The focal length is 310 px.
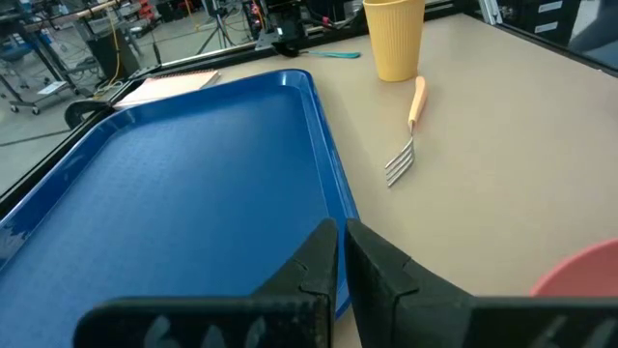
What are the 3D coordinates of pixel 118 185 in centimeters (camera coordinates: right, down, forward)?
(-25.6, 1.2, 41.1)

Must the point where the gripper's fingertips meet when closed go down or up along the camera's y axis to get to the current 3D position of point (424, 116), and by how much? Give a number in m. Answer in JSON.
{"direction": "up", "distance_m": 0.094}

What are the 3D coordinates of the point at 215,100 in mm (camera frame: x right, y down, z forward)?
(-169, -134, 549)

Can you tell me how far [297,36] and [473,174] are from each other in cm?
52.4

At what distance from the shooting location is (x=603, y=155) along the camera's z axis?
0.933 ft

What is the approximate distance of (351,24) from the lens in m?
0.688

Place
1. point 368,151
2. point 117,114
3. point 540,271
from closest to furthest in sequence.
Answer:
point 540,271, point 368,151, point 117,114

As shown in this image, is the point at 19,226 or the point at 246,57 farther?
the point at 246,57

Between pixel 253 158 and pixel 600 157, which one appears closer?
pixel 600 157

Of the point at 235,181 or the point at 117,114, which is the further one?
the point at 117,114

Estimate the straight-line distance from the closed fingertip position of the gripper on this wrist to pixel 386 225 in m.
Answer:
0.180

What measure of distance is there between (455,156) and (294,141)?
7.46 inches

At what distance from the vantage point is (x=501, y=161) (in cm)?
30.3

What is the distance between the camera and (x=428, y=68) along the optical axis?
0.496 m

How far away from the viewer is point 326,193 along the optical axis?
0.318 metres

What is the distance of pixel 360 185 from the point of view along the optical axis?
31.8 cm

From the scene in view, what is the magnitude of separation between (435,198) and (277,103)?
0.301 meters

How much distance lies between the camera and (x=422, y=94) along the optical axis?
40.1 cm

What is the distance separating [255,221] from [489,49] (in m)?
0.465

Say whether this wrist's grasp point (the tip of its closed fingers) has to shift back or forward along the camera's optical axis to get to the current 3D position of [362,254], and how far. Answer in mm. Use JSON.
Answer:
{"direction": "back", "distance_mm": 32}

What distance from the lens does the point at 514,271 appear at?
22.4 centimetres

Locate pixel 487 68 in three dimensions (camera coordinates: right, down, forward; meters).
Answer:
(0.258, -0.159, 0.456)

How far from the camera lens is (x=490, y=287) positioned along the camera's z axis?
0.723 ft

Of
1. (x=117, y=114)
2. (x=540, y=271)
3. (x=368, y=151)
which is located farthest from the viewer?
(x=117, y=114)

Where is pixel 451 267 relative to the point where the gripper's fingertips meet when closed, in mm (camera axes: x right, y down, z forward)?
(97, 51, 129)

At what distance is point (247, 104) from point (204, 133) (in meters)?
0.090

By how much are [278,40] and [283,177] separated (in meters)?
0.444
